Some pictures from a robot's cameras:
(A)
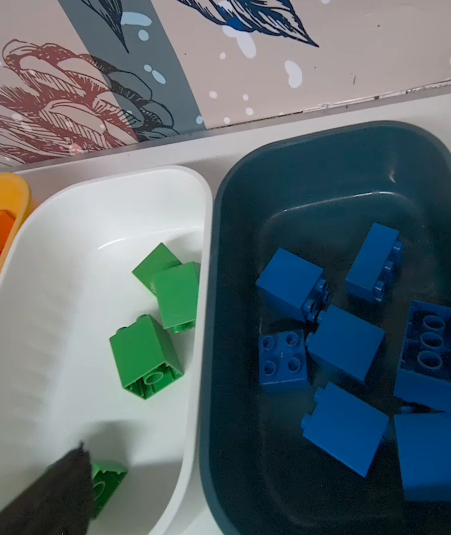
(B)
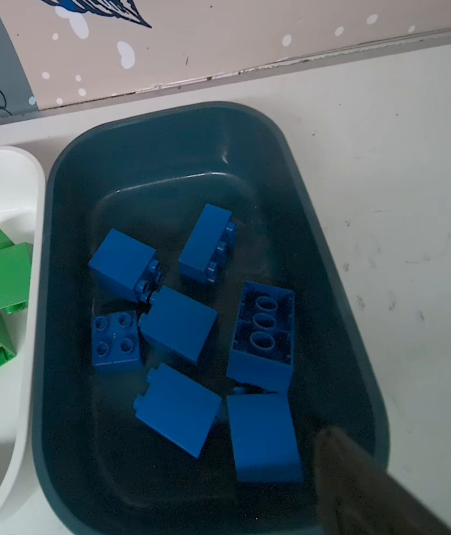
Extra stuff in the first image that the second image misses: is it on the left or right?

left

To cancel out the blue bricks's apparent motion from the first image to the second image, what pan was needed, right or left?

left

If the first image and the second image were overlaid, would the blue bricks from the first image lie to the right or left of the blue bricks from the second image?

right

